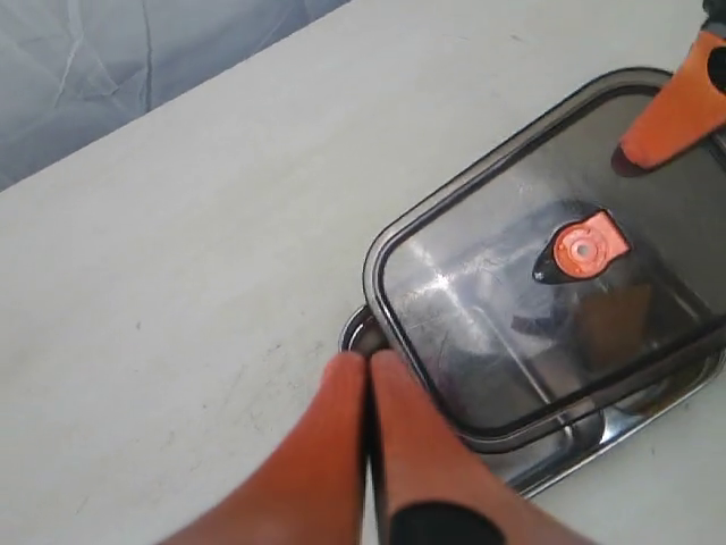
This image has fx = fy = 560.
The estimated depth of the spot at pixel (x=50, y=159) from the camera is 25.5 in.
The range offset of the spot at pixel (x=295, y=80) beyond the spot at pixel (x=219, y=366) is 6.6 in.
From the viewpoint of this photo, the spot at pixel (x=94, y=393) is 17.3 in away.
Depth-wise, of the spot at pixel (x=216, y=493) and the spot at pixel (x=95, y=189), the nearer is the spot at pixel (x=216, y=493).
